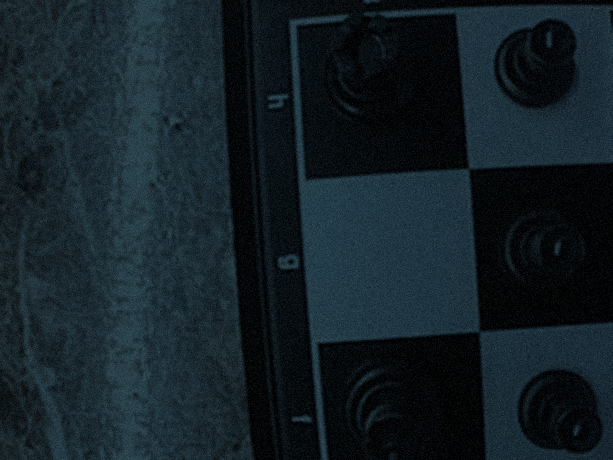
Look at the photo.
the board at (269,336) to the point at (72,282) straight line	0.05m
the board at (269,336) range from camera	0.14m
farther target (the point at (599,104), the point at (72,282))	the point at (72,282)
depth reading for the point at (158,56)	0.16m
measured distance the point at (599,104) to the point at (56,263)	0.12m
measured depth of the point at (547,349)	0.14m
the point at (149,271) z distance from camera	0.16m
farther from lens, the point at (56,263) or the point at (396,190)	the point at (56,263)
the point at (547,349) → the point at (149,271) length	0.09m
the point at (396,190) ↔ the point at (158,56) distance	0.07m
